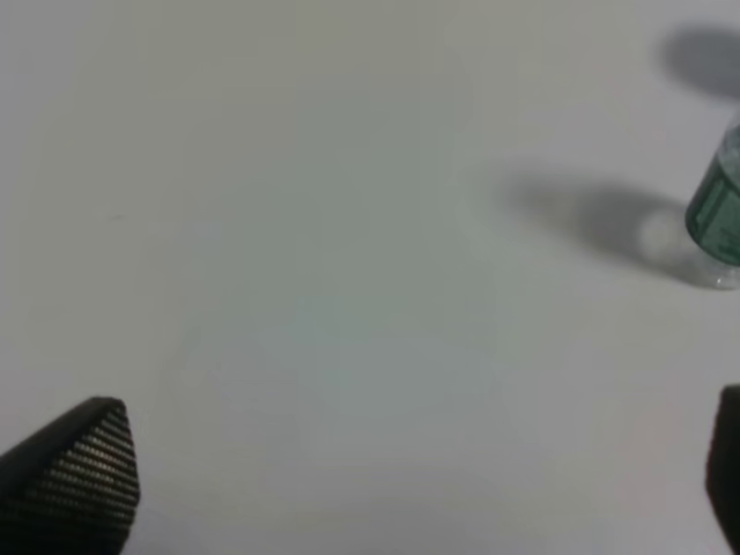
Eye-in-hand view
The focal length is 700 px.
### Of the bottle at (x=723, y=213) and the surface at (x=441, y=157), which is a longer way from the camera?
Comparing the surface at (x=441, y=157) and the bottle at (x=723, y=213), the more distant object is the surface at (x=441, y=157).

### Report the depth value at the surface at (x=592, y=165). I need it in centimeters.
In camera coordinates, the surface at (x=592, y=165) has a depth of 37.7 cm.

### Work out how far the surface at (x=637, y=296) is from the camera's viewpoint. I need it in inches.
The surface at (x=637, y=296) is at a depth of 12.6 in.

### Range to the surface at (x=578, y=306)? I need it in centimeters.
The surface at (x=578, y=306) is at a depth of 31.7 cm.

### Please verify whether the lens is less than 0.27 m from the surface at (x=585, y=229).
no

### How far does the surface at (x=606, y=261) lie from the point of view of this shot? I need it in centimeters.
The estimated depth of the surface at (x=606, y=261) from the camera is 33.4 cm.

